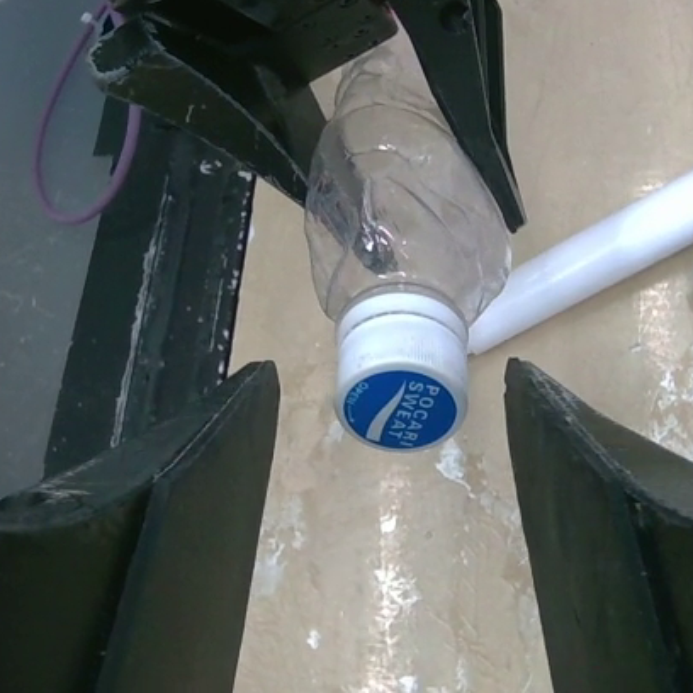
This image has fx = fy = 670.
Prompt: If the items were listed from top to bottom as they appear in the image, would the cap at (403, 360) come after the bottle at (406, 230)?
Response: yes

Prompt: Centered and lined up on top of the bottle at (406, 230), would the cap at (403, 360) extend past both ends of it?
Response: no

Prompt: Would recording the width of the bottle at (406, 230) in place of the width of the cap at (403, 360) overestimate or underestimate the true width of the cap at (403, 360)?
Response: overestimate

